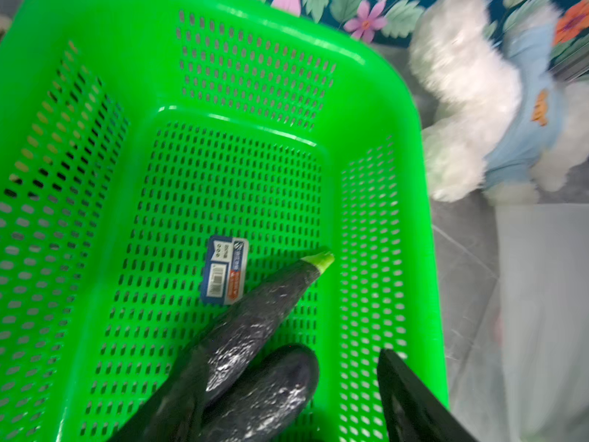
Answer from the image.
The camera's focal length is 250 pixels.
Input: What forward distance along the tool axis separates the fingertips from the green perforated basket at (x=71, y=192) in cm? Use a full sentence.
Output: The forward distance from the fingertips along the approach axis to the green perforated basket at (x=71, y=192) is 9.4 cm.
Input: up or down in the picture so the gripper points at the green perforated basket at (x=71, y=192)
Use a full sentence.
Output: Judging by the wrist camera, the tool tip reaches alignment with the green perforated basket at (x=71, y=192) by moving up.
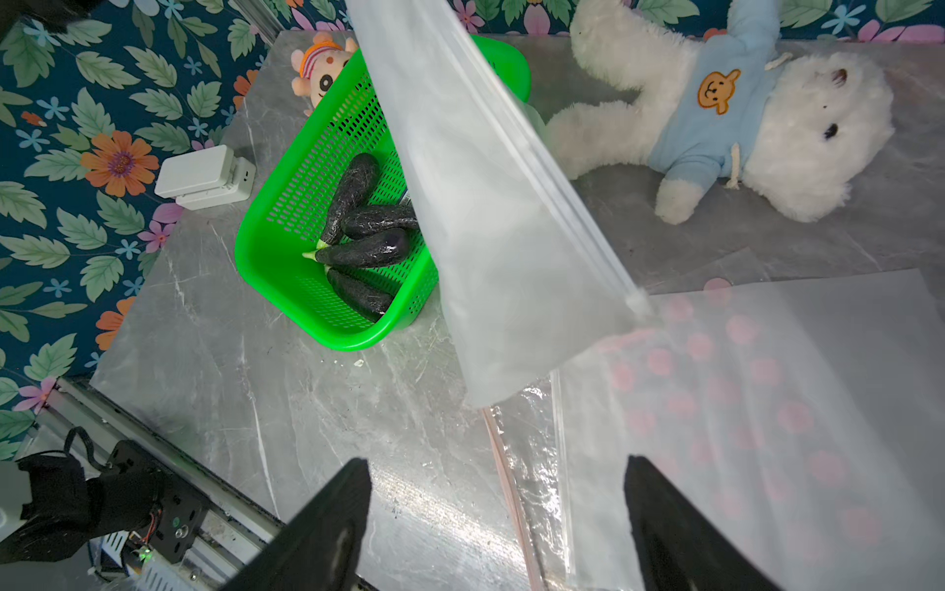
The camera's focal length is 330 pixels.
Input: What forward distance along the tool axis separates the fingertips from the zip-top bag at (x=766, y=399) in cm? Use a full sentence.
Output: The forward distance from the fingertips along the approach axis to the zip-top bag at (x=766, y=399) is 17.1 cm.
